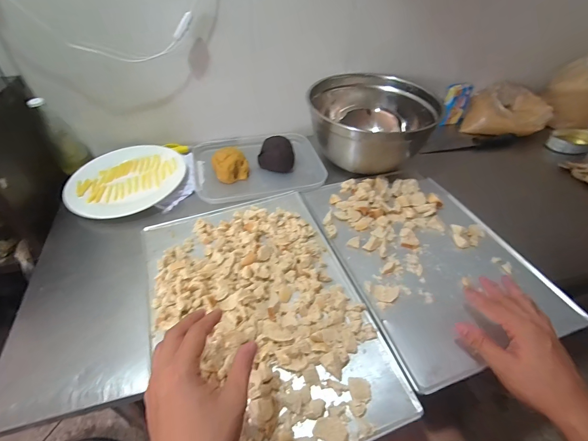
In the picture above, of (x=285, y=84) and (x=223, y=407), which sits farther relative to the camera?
(x=285, y=84)

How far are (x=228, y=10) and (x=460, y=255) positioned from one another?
698 millimetres

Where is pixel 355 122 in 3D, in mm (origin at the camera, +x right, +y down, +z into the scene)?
(165, -262, 811)

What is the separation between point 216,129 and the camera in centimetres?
80.6

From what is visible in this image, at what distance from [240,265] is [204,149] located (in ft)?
1.411

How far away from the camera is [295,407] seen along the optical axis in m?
0.375

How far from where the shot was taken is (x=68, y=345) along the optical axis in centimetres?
50.8

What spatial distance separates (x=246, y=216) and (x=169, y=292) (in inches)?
7.93

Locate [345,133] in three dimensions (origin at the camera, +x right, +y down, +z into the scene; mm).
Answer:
(113, -189, 658)

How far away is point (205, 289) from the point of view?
18.89 inches

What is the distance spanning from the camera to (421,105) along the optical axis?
75.1 cm

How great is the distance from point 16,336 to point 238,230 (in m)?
0.373

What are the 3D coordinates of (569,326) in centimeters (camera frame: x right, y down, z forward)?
(45.0, 17.4, 49.8)

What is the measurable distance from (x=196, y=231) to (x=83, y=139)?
1.394 feet

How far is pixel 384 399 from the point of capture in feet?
1.320

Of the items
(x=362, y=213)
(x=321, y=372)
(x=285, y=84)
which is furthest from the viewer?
(x=285, y=84)

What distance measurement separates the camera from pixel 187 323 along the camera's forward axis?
33.3 centimetres

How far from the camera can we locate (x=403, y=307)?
48.8 cm

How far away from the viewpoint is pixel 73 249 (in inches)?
22.68

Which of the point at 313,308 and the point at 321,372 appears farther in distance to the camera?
the point at 313,308

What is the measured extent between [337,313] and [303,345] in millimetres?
75

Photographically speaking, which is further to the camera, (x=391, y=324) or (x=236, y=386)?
(x=391, y=324)

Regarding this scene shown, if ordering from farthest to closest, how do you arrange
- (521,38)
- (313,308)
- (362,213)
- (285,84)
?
1. (521,38)
2. (285,84)
3. (362,213)
4. (313,308)
